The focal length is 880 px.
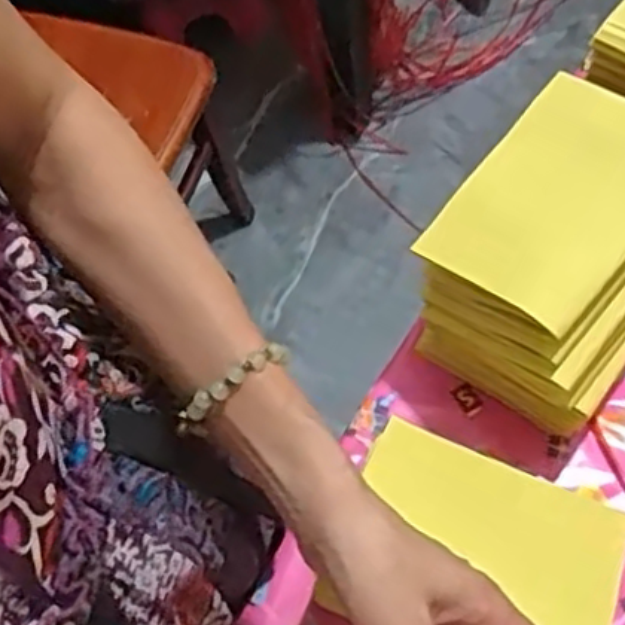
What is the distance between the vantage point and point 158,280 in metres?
0.40

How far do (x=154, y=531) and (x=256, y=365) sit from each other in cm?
9.6

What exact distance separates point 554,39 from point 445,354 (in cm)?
117.8

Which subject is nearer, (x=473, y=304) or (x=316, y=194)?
(x=473, y=304)

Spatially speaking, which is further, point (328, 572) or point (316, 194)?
point (316, 194)

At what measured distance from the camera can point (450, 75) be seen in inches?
62.96

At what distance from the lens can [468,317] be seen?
0.55m

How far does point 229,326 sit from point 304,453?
65 mm

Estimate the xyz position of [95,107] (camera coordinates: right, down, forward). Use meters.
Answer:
(-0.099, -0.094, 0.407)

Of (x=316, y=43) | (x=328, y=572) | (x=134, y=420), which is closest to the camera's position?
(x=328, y=572)

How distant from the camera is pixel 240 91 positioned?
1618 millimetres

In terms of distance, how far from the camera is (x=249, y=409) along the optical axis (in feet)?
1.30

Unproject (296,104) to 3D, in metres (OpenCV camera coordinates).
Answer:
(-0.027, -0.371, 1.577)

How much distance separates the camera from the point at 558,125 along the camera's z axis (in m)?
0.54

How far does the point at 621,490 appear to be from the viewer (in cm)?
58.7

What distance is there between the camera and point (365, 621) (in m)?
0.38

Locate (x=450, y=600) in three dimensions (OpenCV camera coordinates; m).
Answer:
(0.061, 0.127, 0.387)

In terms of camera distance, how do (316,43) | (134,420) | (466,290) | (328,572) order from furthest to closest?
(316,43), (466,290), (134,420), (328,572)

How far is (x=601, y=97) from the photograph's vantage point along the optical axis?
1.785 ft

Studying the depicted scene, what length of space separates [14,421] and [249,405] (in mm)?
133

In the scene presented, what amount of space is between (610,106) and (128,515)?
372mm

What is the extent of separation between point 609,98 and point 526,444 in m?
0.24

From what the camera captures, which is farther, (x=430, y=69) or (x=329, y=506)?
(x=430, y=69)
